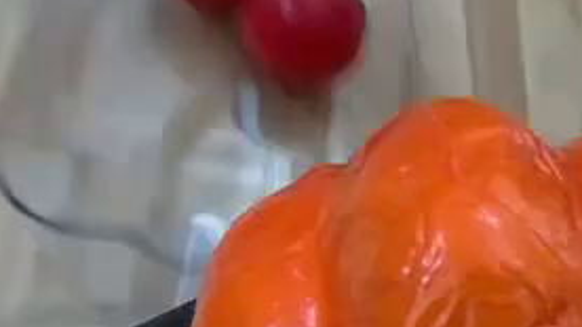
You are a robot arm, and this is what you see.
[request] Out of pixel (317, 26) and pixel (357, 292), which is closer in? Use a full sentence.
[reply] In this photo, of pixel (317, 26) and pixel (357, 292), the one closer to the camera is pixel (357, 292).
[request] Length of the straight line joining pixel (9, 233) and pixel (317, 26)? Measure in mm. Use a full sentence.
[reply] Pixel (9, 233) and pixel (317, 26) sit about 173 millimeters from each other.
[request] Now determine: pixel (395, 315) or pixel (112, 197), which is farther from the camera? Use a full sentence.
[reply] Between pixel (395, 315) and pixel (112, 197), the object deeper in the scene is pixel (112, 197).
[request] How much distance separates the camera from pixel (399, 155)? Measure in mm. Use a full sentence.
[reply] The distance between the lens and pixel (399, 155) is 77 millimeters.
[request] please estimate depth for pixel (9, 233)
Measure in mm. Use a full sentence.
[reply] The picture puts pixel (9, 233) at a depth of 339 millimeters.
[request] How far is pixel (395, 315) from pixel (399, 155)? Measure in mm. Use a full sentence.
[reply] The distance from pixel (395, 315) to pixel (399, 155) is 20 millimeters.
